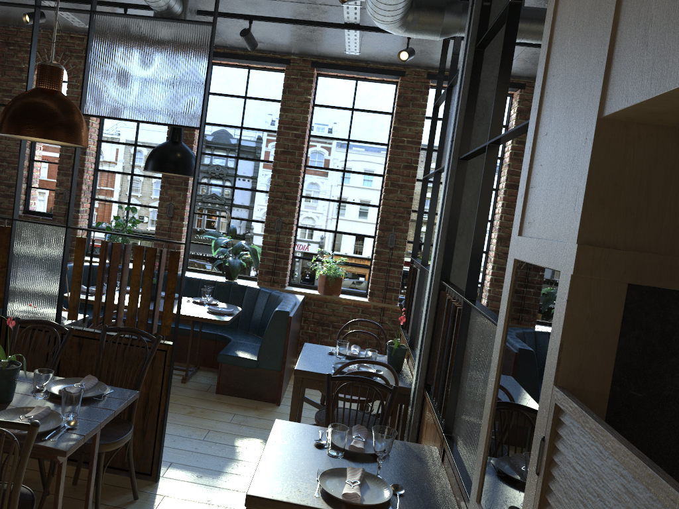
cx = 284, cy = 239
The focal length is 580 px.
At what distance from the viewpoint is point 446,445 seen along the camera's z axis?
2.43m

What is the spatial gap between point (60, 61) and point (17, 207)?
12.0 ft

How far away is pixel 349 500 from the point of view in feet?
6.58

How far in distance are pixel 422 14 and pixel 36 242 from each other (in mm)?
2729

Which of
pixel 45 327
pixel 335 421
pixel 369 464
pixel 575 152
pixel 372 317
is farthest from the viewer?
pixel 372 317

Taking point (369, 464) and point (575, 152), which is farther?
point (369, 464)

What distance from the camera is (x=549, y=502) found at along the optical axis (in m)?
1.27

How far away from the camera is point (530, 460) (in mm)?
1401

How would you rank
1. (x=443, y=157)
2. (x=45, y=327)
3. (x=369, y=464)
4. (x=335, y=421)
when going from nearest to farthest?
(x=369, y=464), (x=45, y=327), (x=335, y=421), (x=443, y=157)

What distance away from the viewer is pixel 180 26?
334cm

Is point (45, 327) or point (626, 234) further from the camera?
point (45, 327)

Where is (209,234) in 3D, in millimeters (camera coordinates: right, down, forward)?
(-815, -49, 6362)

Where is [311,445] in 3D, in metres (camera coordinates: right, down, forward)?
(0.12, 0.87, 2.47)

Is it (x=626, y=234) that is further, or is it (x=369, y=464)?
(x=369, y=464)

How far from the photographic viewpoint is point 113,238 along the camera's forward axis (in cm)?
660

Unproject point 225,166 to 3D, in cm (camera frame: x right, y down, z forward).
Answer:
(-67, -84, 666)

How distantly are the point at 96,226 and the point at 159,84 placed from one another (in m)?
3.59

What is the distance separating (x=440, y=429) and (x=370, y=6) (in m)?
2.37

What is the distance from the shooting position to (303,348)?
4.14 meters

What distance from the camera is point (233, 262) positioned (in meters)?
6.18

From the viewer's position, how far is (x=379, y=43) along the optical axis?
5435 millimetres

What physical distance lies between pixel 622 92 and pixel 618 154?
15cm

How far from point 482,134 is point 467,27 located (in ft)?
2.12
